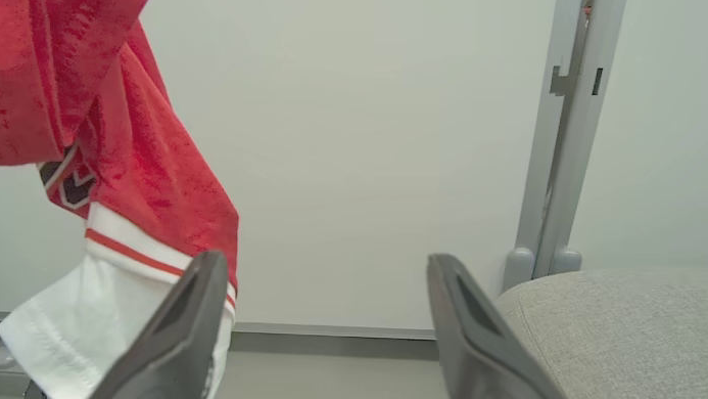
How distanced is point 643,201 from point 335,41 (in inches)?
19.46

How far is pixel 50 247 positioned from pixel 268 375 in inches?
17.28

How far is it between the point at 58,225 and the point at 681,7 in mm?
946

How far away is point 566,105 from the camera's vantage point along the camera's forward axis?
2.363 feet

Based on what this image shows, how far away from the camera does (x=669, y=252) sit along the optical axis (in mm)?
777

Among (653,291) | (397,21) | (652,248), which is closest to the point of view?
(653,291)

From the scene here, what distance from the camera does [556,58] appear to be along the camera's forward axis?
69.8 cm

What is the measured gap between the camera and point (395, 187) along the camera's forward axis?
75.9 centimetres

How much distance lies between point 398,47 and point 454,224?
26.8 cm

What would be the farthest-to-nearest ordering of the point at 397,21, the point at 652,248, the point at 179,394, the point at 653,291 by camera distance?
1. the point at 652,248
2. the point at 397,21
3. the point at 653,291
4. the point at 179,394

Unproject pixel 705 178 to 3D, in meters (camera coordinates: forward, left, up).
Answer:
(0.739, -0.492, 0.028)

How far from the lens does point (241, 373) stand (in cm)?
83.7

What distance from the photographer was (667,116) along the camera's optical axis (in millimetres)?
713

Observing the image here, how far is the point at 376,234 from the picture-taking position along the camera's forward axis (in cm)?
78.4

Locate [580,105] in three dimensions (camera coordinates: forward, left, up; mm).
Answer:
(715, -304, 123)

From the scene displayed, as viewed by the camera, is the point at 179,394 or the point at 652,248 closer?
the point at 179,394

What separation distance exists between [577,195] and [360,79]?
14.04 inches

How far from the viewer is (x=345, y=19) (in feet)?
2.25

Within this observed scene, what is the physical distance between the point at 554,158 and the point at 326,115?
330 millimetres

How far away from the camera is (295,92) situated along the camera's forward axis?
0.72 metres

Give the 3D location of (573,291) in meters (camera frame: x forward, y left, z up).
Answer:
(0.461, -0.199, -0.084)

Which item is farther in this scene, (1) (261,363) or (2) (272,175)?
(1) (261,363)
